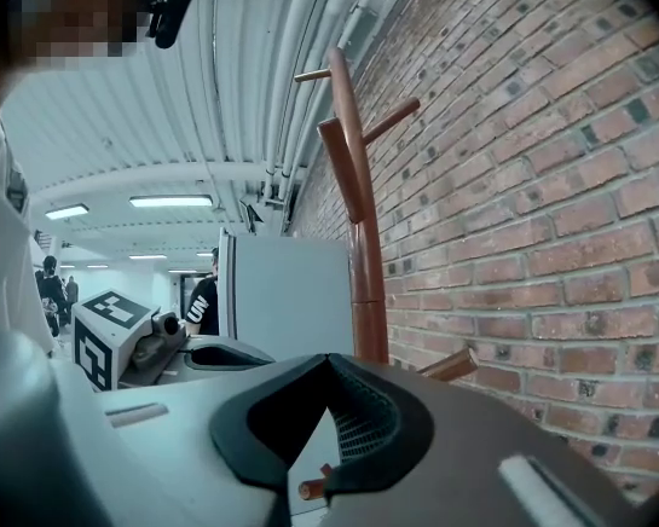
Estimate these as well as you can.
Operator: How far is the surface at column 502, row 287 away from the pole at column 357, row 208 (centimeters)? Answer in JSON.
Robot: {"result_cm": 35.7}
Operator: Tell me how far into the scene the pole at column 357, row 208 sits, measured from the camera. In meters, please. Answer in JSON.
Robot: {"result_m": 0.160}
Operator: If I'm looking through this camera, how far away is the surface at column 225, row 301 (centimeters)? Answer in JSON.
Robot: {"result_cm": 60.8}
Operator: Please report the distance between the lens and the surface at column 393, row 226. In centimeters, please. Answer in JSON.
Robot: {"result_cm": 62.0}
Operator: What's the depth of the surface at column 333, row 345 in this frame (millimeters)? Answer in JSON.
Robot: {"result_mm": 726}
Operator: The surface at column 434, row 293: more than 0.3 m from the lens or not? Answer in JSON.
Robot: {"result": true}
